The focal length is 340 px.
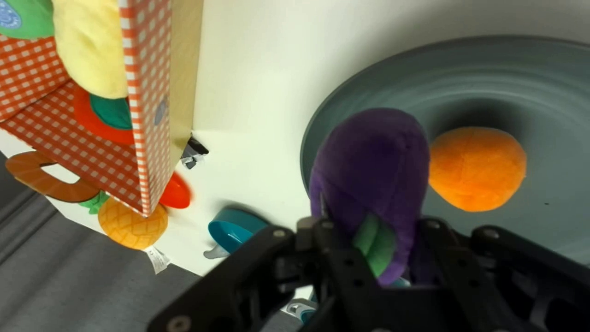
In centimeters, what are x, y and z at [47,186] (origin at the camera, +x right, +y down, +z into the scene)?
(-21.5, 1.7, 29.3)

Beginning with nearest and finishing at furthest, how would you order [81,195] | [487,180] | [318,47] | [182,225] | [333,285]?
[333,285] → [487,180] → [318,47] → [81,195] → [182,225]

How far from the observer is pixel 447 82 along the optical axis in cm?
21.0

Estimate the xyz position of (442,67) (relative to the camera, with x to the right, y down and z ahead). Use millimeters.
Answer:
(88, -60, 205)

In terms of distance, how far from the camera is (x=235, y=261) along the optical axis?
105mm

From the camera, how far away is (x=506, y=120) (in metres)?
0.21

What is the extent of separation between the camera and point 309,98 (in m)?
0.27

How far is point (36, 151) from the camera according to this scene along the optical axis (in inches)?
12.66

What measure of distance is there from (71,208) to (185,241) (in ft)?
1.23

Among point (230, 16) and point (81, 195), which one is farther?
point (81, 195)

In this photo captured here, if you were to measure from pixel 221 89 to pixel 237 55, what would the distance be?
0.148 ft

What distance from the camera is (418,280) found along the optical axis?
0.416 feet

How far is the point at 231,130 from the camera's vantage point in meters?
0.34

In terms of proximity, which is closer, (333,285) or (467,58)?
(333,285)

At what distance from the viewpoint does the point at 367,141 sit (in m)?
0.14

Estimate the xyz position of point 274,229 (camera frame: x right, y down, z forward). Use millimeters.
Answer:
(-8, 23, 122)

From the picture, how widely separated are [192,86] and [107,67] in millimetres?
102

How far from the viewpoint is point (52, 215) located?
1.73 metres

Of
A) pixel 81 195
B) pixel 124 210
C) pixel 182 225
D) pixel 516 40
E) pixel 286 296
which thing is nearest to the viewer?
pixel 286 296

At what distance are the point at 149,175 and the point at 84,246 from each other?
1627 millimetres

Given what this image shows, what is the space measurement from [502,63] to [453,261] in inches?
5.67

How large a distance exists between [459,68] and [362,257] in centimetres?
15.4

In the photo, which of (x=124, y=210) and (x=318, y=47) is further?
(x=124, y=210)
